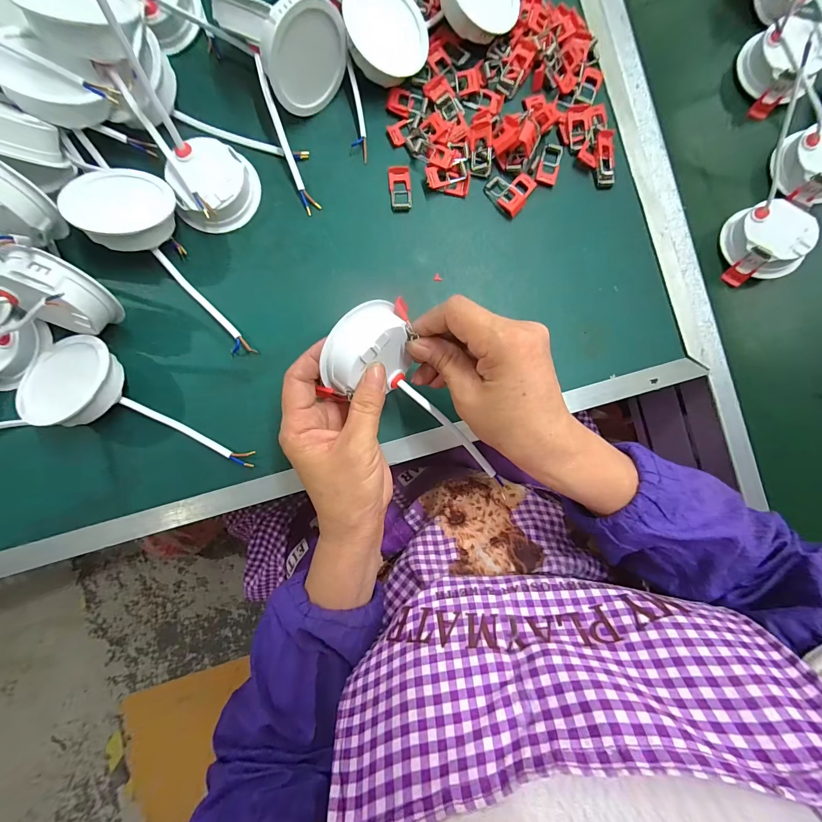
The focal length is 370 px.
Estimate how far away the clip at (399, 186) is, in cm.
31.9
